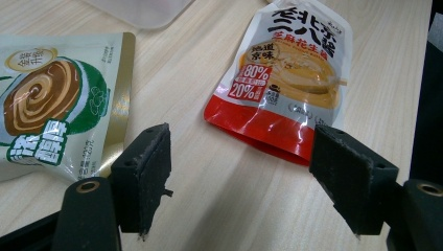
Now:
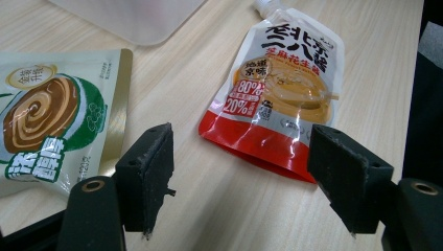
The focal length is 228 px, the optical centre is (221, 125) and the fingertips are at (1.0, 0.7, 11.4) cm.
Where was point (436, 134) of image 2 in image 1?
out of view
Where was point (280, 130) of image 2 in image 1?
[288, 115]
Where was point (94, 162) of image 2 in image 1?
[98, 146]
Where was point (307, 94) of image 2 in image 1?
[315, 79]
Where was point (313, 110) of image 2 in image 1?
[322, 95]
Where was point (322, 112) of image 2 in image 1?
[330, 97]
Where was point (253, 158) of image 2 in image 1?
[260, 143]
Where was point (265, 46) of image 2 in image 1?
[272, 30]
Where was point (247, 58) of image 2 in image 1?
[253, 42]
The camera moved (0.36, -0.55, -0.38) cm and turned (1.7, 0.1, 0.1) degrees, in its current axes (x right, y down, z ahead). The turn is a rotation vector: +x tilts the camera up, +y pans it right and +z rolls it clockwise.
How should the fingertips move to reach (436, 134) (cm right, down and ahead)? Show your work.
Match in image 1: out of view, so can't triangulate
Estimated depth ~ 25.3 cm
Right of the camera ~ 24.1 cm
Down from the camera ~ 1.0 cm
Offset = (right, down, depth) - fingertips = (24.1, 1.0, 25.3) - (1.0, 0.7, 11.4) = (23.1, 0.3, 13.9) cm
Would closing now pinch that exact spot? no
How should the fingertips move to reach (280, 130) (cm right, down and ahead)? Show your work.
Match in image 1: (288, 115)
Lens distortion: small
With the camera's turn undone = (288, 115) rotated by (-1.7, -0.1, -0.1) degrees = (287, 122)
Disparity in y = 122 - 130 = -8 px, too small to triangulate
Estimated depth ~ 14.6 cm
Right of the camera = (x - centre x) * depth / focal length = (280 - 221) * 14.6 / 228 = 3.8 cm
Down from the camera = (y - centre y) * depth / focal length = (130 - 125) * 14.6 / 228 = 0.3 cm
Offset = (right, down, depth) - fingertips = (3.8, 0.3, 14.6) - (1.0, 0.7, 11.4) = (2.8, -0.4, 3.2) cm
Would closing now pinch that exact spot? no
